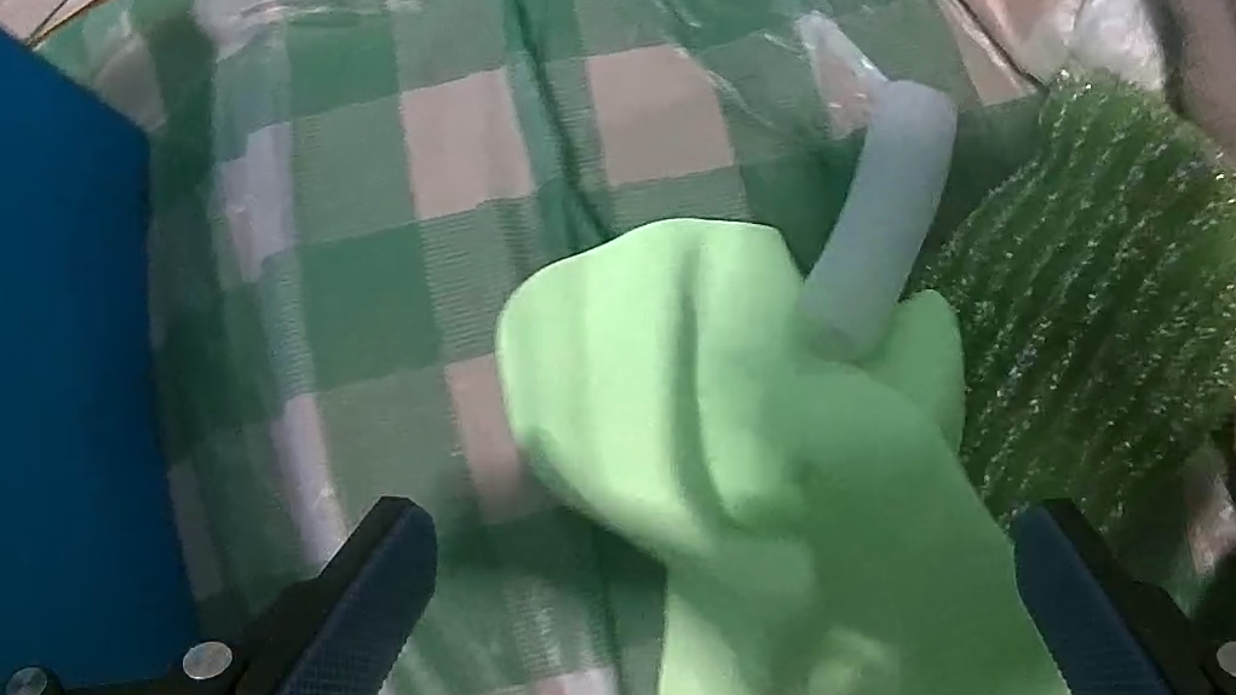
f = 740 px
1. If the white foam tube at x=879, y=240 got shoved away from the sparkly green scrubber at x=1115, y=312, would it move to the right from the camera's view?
no
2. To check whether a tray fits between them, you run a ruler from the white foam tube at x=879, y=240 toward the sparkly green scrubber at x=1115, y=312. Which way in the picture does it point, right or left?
right
